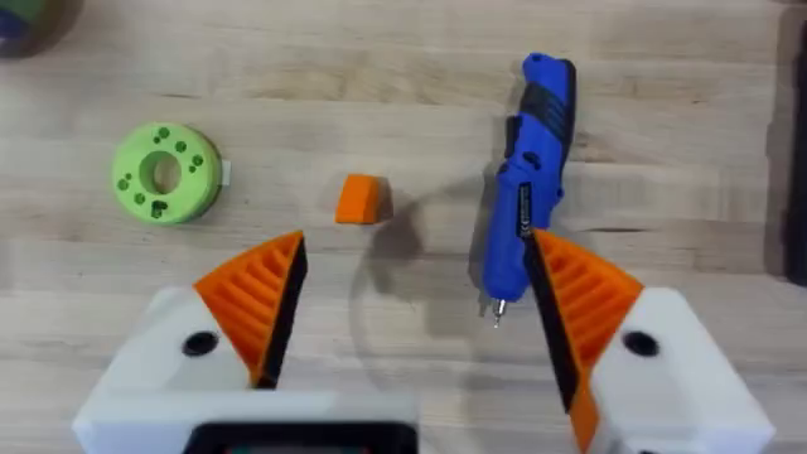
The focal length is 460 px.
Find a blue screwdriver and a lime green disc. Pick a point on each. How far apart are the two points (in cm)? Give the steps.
Blue screwdriver: pixel (542, 125), depth: about 37.0 cm
Lime green disc: pixel (160, 143), depth: about 39.7 cm
Difference across the image: about 32.2 cm
Depth difference = 39.7 - 37.0 = 2.7 cm
Total distance = sqrt(difference across the image^2 + depth difference^2) = sqrt(32.2^2 + 2.7^2) = 32.3 cm
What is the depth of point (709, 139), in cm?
40.2
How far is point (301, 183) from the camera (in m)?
0.413
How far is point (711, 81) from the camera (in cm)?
40.3
